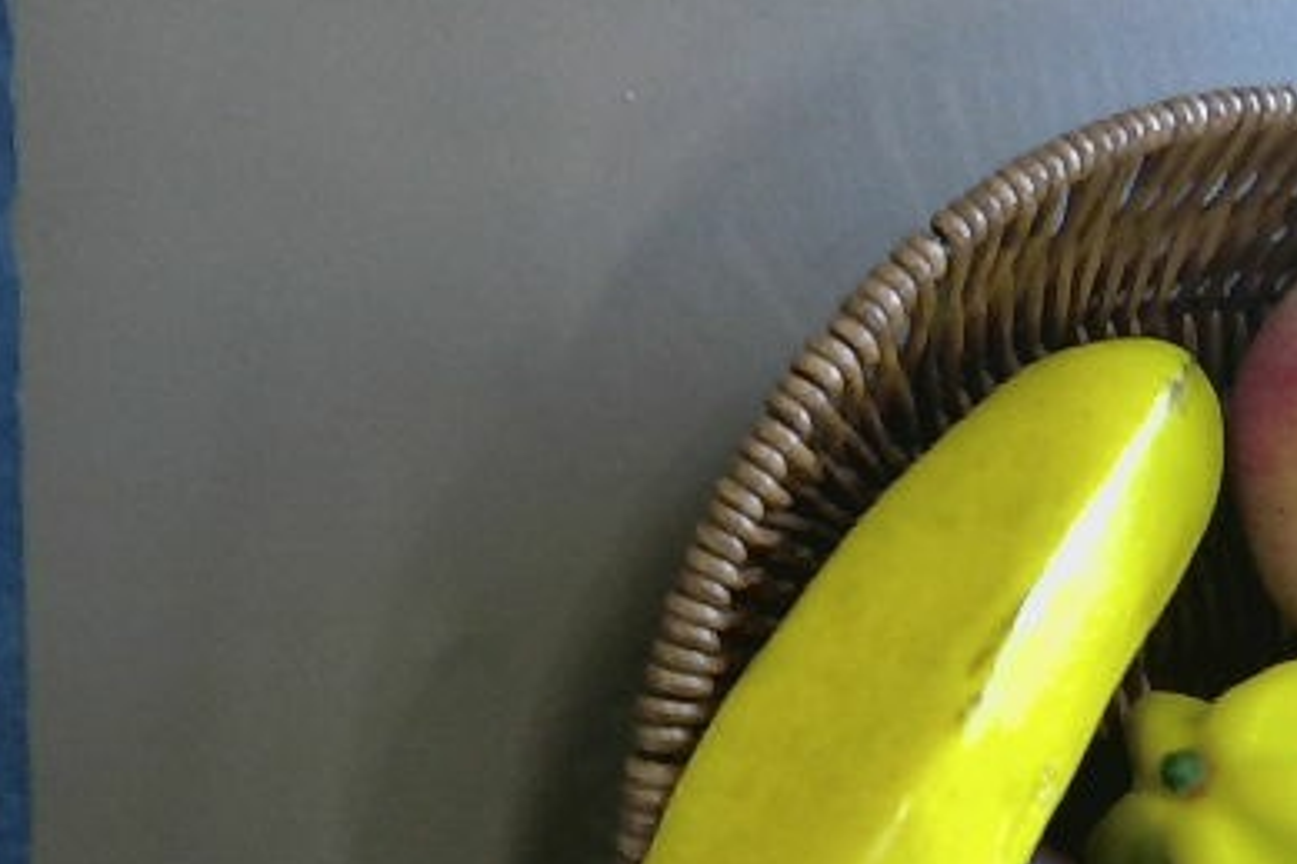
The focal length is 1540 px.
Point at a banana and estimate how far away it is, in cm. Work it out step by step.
Location: (875, 778)
Edges: (739, 681), (1042, 827)
Size in the image = √((1042 - 739)² + (827 - 681)²) = 336 px
Actual size ≈ 4.1 cm
Distance from the camera = focal length · actual size / size in the image = 1540 · 4.1 / 336 = 18.8 cm
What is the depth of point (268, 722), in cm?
23.1
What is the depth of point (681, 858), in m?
0.188
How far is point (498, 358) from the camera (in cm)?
24.4
